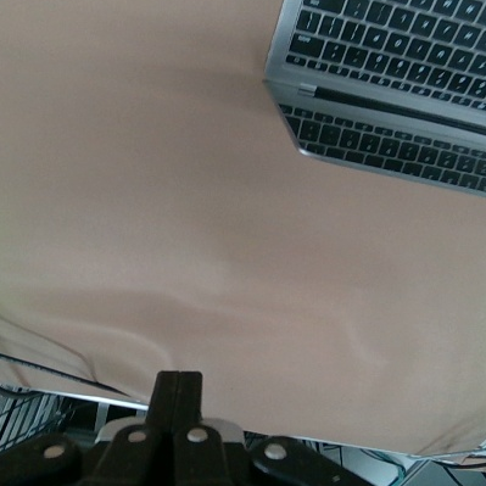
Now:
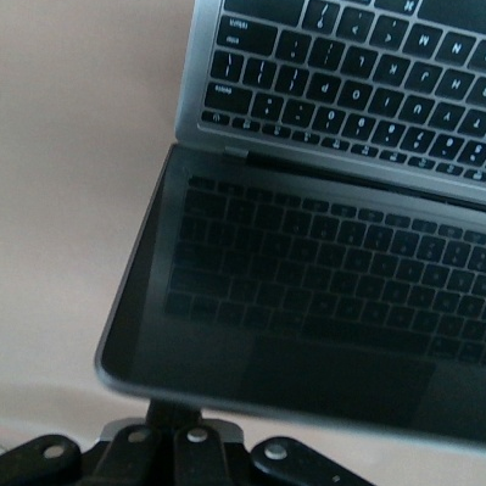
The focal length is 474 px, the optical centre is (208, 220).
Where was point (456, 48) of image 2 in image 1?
[469, 9]
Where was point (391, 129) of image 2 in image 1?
[421, 70]
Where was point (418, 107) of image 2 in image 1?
[441, 53]
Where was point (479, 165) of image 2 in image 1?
[482, 97]
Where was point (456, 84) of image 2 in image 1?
[468, 36]
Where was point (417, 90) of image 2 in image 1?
[440, 40]
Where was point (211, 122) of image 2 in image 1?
[292, 63]
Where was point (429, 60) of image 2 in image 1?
[450, 18]
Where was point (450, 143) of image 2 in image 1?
[462, 80]
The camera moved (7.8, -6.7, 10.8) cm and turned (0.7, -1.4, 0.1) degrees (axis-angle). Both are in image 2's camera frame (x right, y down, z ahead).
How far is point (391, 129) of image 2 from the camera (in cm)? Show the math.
Match in image 1: (421, 70)
Lens distortion: small
Without the rotation = (421, 70) rotated by (-0.7, 1.4, -0.1) degrees = (434, 74)
Parallax in y = 74 - 129 = -55 px
Pixels from centre = 74 - 220 = -146 px
Depth = (focal length * move down - pixels from centre * move ahead) / parallax = (474 * (-6.7) - (-146) * 10.8) / (-55) = (-3175.8 - (-1576.8)) / (-55) = -1599 / (-55) = 29.1 cm
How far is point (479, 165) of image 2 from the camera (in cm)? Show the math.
Match in image 1: (482, 97)
Lens distortion: small
Without the rotation = (482, 97) rotated by (-0.7, 1.4, -0.1) degrees = (497, 101)
Parallax in y = 101 - 165 = -64 px
Pixels from centre = 101 - 220 = -119 px
Depth = (focal length * move down - pixels from centre * move ahead) / parallax = (474 * (-6.7) - (-119) * 10.8) / (-64) = (-3175.8 - (-1285.2)) / (-64) = -1890.6 / (-64) = 29.5 cm
